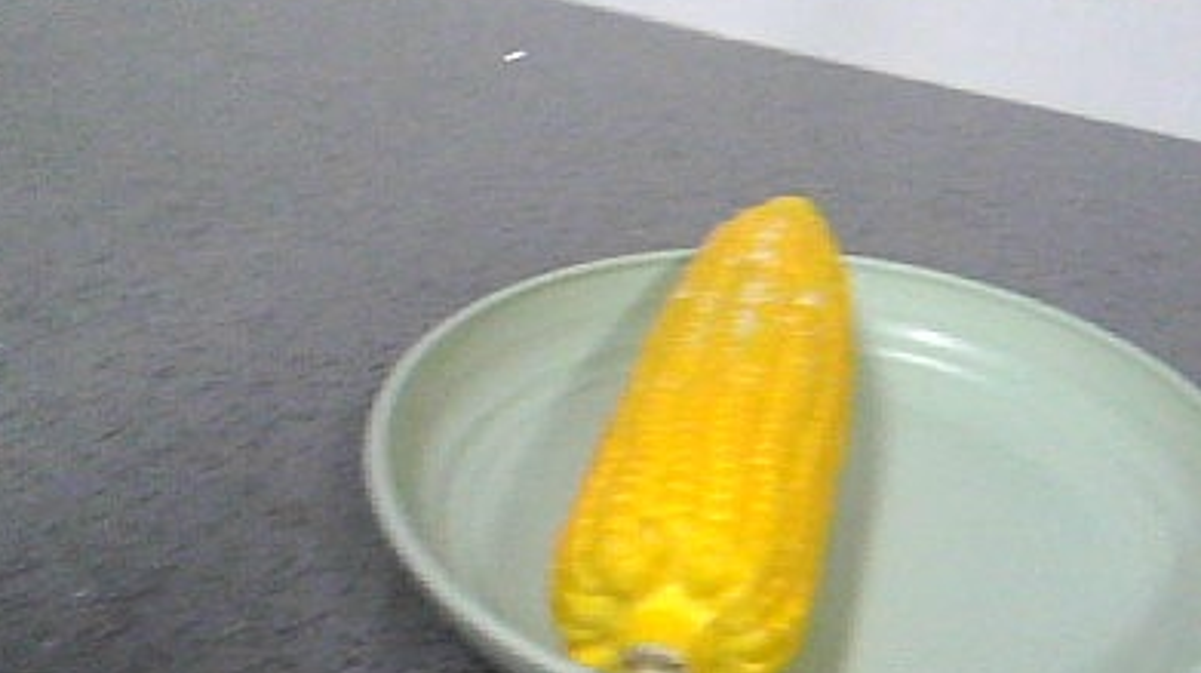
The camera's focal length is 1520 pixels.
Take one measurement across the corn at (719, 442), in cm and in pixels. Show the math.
Actual size ≈ 4.5 cm
Endpoints: (617, 412), (838, 477)
Apparent size = sqrt((838 - 617)^2 + (477 - 412)^2) = 230 px
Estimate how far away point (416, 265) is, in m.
0.44
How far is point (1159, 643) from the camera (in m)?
0.31
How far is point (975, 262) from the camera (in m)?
0.49
